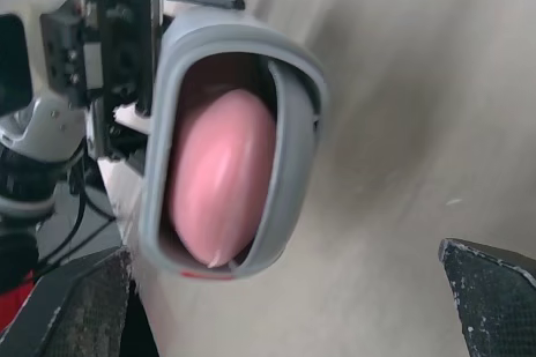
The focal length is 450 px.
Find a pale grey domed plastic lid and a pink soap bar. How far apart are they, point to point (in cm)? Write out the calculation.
Pale grey domed plastic lid: at (205, 32), depth ≈ 10.1 cm
Pink soap bar: at (224, 138), depth ≈ 10.2 cm
Gap across the image ≈ 2.4 cm
Depth gap = 10.2 - 10.1 = 0.1 cm
Total distance = sqrt(gap across the image^2 + depth gap^2) = sqrt(2.4^2 + 0.1^2) = 2.4 cm
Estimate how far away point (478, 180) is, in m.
0.12
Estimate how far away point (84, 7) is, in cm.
18.5
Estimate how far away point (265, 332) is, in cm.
20.3
